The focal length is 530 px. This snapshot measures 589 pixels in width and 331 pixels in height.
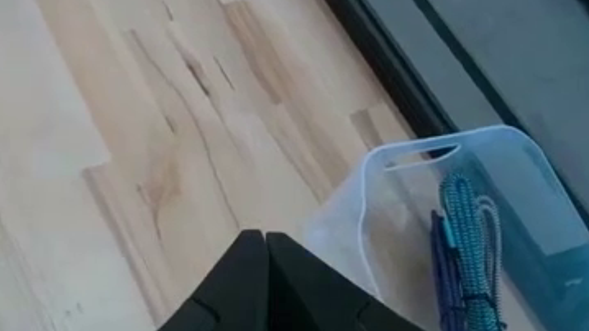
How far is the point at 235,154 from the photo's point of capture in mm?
345

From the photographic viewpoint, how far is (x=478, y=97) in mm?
1982

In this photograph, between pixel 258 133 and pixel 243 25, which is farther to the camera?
pixel 243 25

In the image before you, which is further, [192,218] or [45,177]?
[192,218]

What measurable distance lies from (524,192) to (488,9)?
2118mm

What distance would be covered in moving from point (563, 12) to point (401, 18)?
0.95 meters

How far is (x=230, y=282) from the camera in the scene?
0.261ft

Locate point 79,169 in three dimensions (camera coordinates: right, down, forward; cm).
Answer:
(-12.3, 0.2, 29.2)

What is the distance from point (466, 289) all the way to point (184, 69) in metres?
0.23

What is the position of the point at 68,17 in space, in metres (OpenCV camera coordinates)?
(-0.149, -0.098, 0.332)

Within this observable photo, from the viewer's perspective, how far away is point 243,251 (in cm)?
9.4

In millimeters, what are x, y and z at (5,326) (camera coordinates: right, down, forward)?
(-139, 78, 240)

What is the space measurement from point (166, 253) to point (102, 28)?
158 mm

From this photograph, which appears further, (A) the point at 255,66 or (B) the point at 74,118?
(A) the point at 255,66

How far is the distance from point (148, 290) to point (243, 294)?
22.2cm

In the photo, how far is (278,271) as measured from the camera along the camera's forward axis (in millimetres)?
87

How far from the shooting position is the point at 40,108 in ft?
0.97

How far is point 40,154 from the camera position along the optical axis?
0.28 meters

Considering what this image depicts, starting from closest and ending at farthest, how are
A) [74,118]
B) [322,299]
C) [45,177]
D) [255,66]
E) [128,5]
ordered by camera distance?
[322,299], [45,177], [74,118], [128,5], [255,66]

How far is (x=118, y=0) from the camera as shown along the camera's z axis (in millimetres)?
357

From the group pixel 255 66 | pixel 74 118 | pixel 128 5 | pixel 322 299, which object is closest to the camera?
pixel 322 299

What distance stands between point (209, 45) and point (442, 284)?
22.0cm

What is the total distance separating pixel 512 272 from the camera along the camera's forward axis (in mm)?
383
